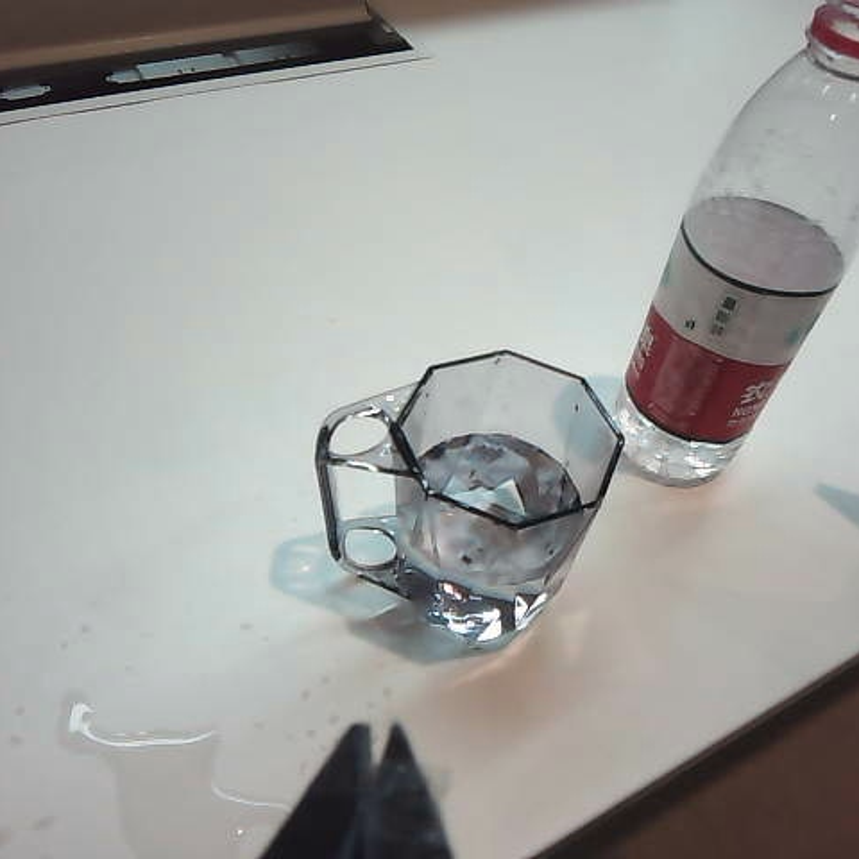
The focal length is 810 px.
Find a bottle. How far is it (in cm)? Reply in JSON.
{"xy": [781, 206], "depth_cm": 30.6}
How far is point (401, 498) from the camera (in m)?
0.295
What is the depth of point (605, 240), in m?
0.544
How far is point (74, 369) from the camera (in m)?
0.420
